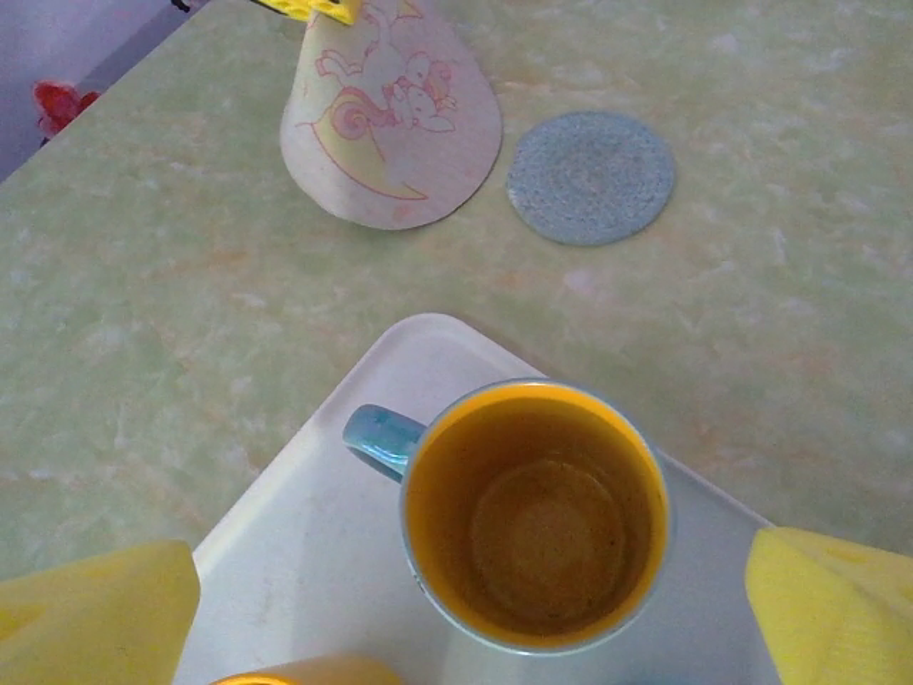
**Give the yellow cup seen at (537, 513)'s coordinates in the camera frame, in m, with axes x right, y down, z forward.**
(0.038, 0.083, 0.273)

